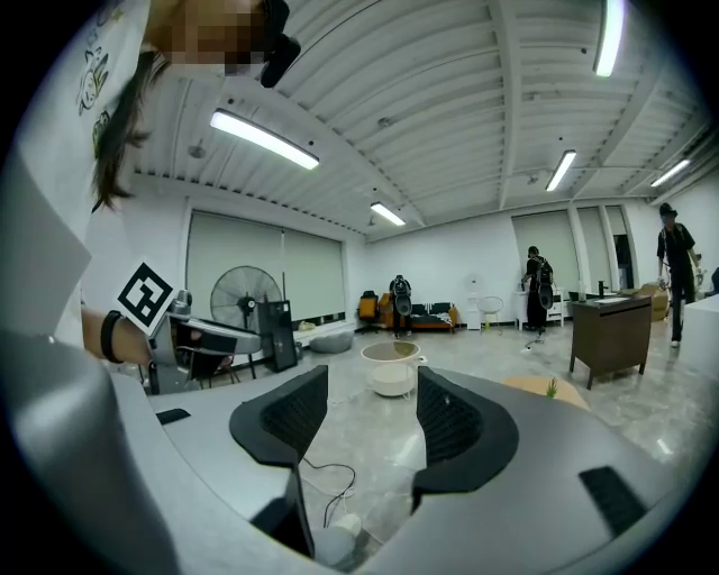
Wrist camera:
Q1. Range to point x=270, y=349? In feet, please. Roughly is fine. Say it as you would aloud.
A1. eight feet

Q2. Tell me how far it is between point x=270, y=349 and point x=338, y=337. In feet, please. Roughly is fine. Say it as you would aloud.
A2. four feet

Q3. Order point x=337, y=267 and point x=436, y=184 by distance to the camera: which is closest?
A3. point x=436, y=184

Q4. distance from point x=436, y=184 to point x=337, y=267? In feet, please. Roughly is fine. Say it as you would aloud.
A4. ten feet

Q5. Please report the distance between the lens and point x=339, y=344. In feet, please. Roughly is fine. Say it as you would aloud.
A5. ten feet

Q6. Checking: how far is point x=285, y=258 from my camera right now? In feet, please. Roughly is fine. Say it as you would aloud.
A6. eleven feet

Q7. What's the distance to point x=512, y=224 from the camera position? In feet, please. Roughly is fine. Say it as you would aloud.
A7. ten feet

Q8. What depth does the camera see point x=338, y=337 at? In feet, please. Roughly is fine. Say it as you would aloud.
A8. ten feet

